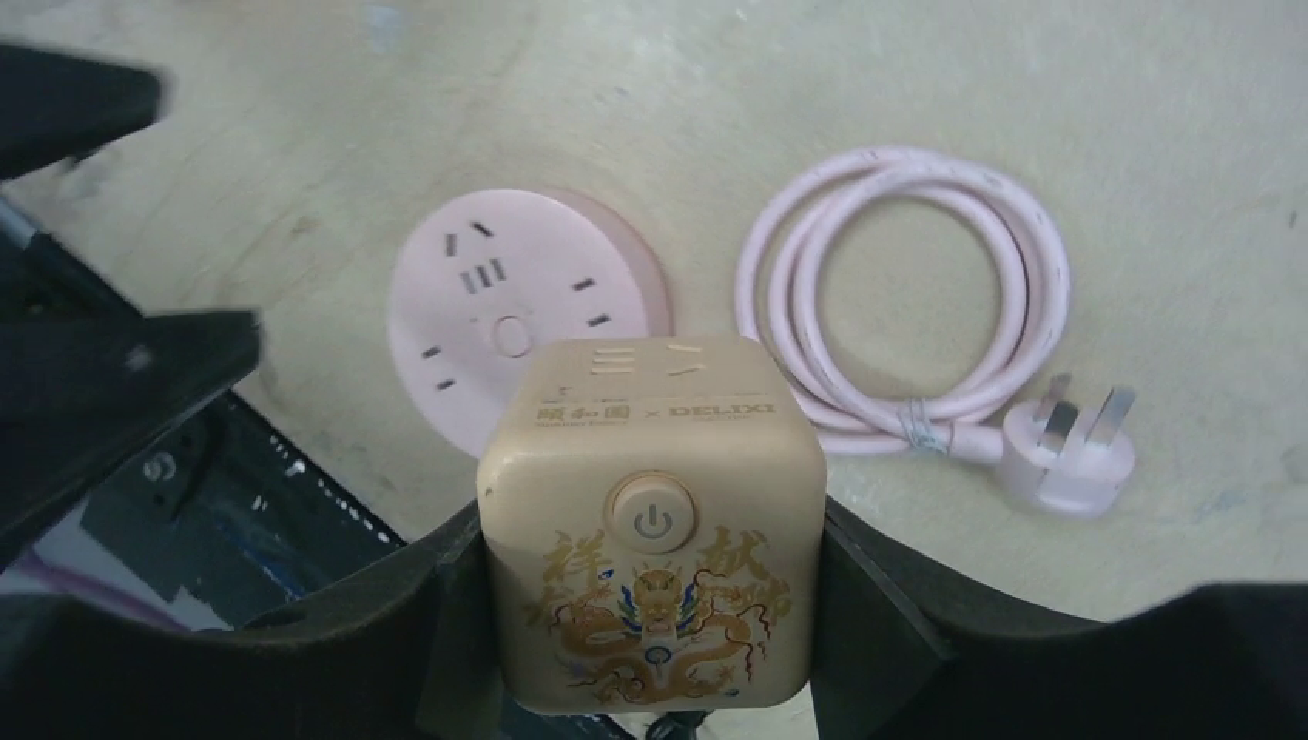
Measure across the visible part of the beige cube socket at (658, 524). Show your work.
Actual size ≈ 5.4 cm
Endpoints: (482, 531), (823, 518)
Size in the image = √((823 - 482)² + (531 - 518)²) = 341 px
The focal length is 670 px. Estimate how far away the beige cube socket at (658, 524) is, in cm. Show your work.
Depth = focal length · actual size / size in the image = 670 · 5.4 / 341 = 10.6 cm
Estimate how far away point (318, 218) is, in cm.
27.5
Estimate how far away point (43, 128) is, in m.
0.10
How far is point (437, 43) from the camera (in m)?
0.24
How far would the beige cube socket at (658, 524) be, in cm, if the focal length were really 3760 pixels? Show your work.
Depth = focal length · actual size / size in the image = 3760 · 5.4 / 341 = 59.5 cm
